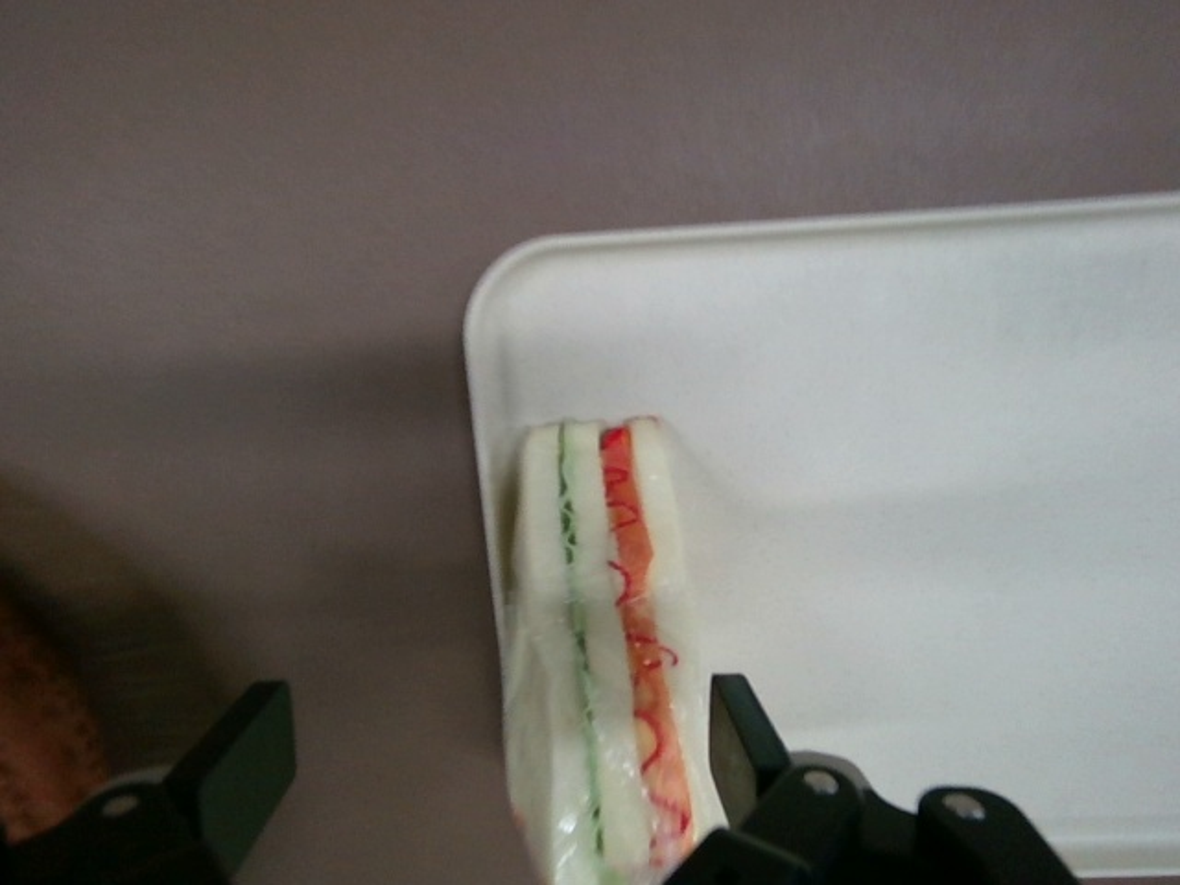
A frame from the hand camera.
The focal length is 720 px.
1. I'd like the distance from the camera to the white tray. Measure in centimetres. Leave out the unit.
26.3
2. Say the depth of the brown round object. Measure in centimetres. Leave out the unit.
25.1
